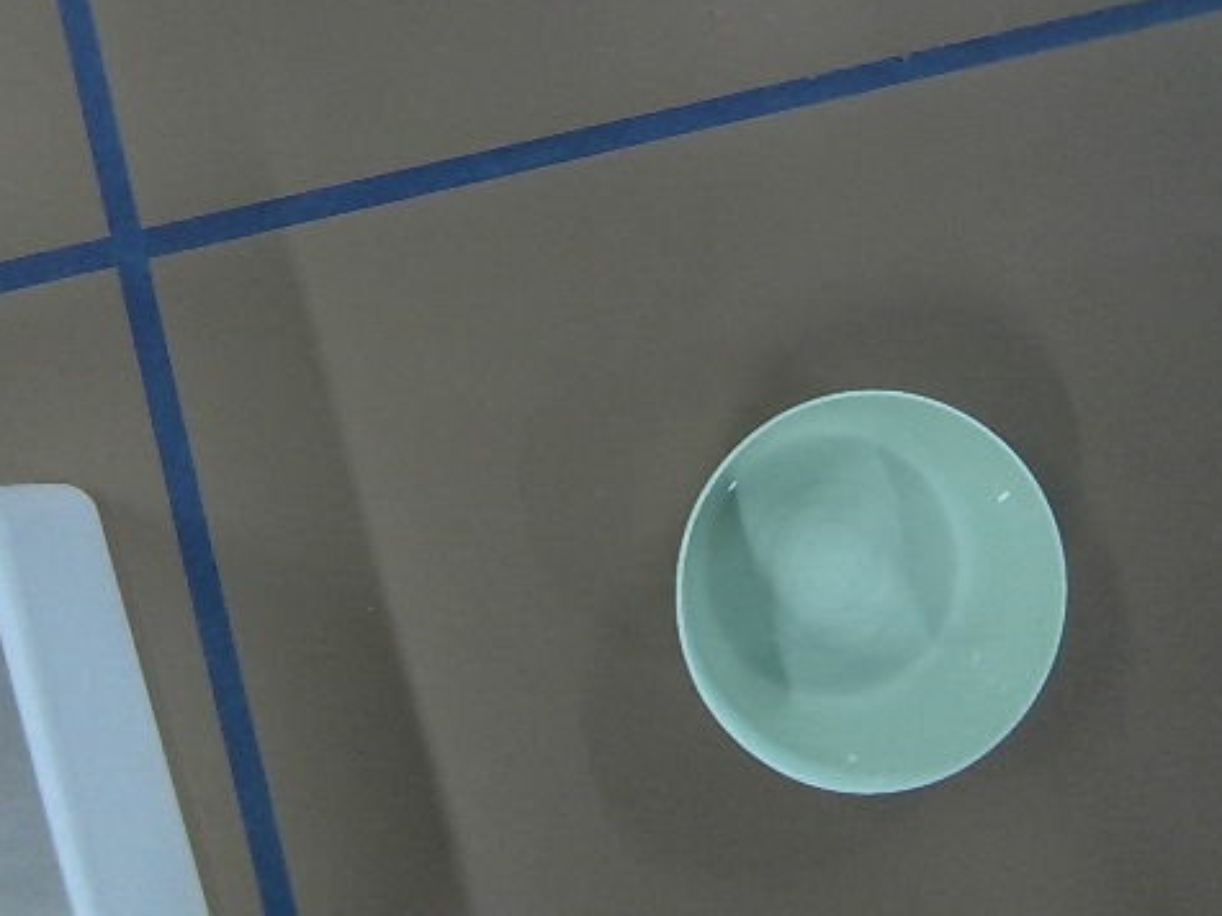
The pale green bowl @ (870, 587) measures 4.6 inches across.
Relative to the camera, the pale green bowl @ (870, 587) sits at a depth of 15.7 inches.
